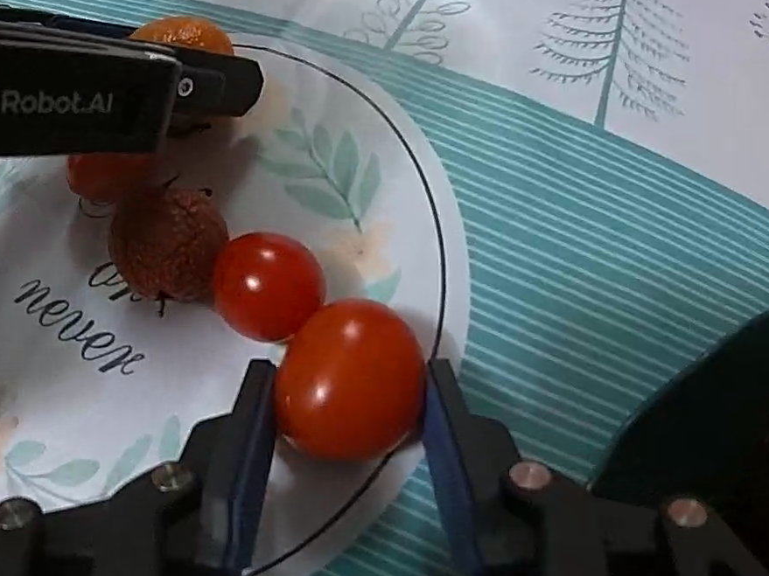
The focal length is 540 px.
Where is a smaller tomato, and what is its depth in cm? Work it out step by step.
Pixel: (268, 286)
Edges: (226, 323), (302, 245)
Size in the image = √((302 - 226)² + (323 - 245)²) = 109 px
Physical size ≈ 2.6 cm
Distance = focal length · physical size / size in the image = 540 · 2.6 / 109 = 12.9 cm
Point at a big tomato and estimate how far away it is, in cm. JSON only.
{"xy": [348, 379], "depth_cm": 10.4}
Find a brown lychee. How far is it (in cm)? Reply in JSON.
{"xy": [167, 244], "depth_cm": 12.1}
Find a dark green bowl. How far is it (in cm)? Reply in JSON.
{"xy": [740, 360], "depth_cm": 9.8}
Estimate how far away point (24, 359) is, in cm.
13.7
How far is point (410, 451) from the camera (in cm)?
12.1
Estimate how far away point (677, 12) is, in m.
0.197
